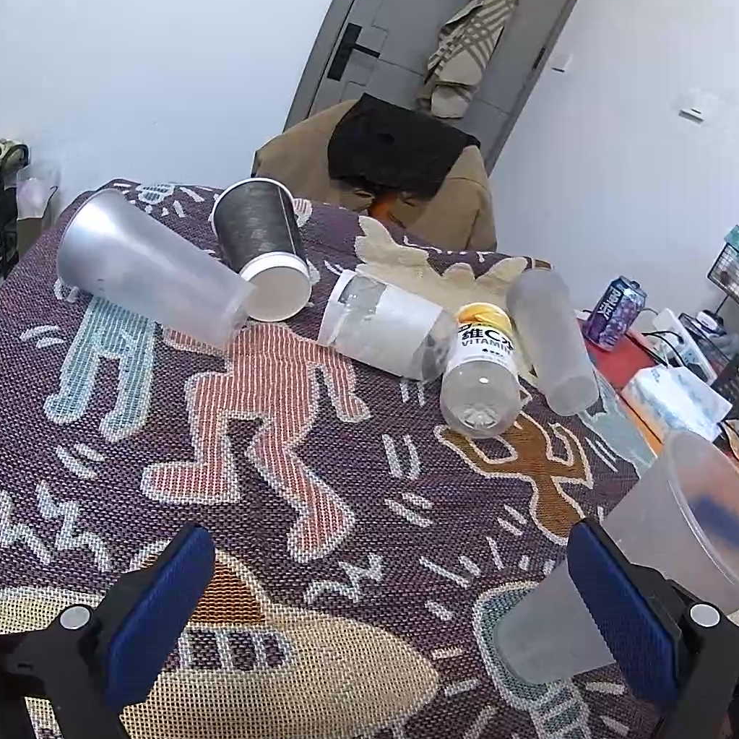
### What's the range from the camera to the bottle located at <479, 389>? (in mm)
roughly 323 millimeters

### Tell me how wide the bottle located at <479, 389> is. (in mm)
roughly 56 millimeters

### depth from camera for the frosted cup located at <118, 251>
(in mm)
roughly 263 millimeters

